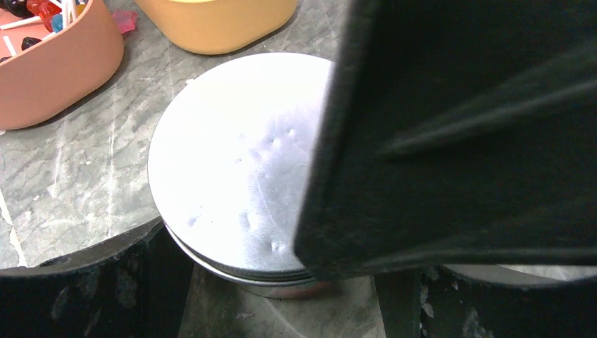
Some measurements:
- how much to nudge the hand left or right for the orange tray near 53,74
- Left: 12.1 cm
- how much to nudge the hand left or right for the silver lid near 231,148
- Left: 1.4 cm
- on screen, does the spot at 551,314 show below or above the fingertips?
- Below
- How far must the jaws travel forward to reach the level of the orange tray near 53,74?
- Roughly 5.5 cm
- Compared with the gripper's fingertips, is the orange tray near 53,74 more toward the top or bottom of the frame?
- Top
